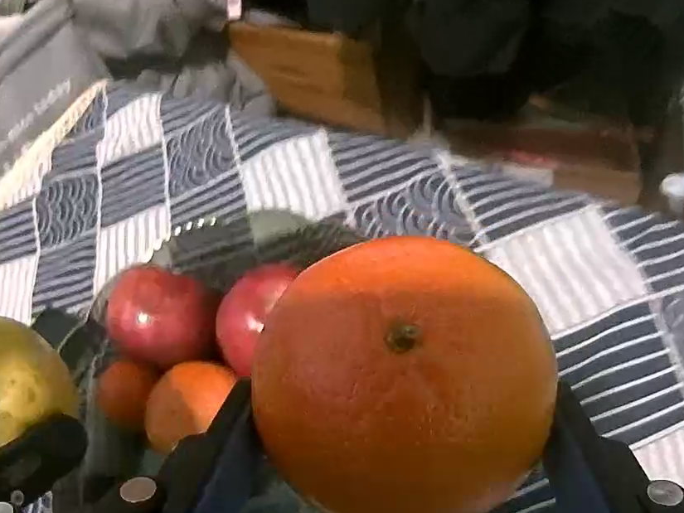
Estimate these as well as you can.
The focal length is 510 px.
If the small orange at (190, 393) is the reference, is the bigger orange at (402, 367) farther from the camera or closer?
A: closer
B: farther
A
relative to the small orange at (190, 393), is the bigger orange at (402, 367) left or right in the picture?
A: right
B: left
A
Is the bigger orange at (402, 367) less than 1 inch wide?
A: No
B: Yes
A
